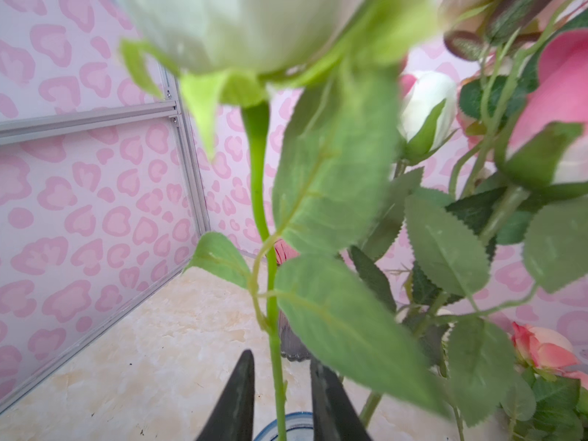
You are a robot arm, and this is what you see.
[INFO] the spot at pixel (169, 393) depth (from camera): 41.5 cm
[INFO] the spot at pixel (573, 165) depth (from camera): 8.8 cm
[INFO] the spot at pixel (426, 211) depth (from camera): 11.4 cm
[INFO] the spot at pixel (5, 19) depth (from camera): 36.8 cm
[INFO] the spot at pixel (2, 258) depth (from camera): 41.4 cm
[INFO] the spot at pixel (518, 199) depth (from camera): 11.2 cm
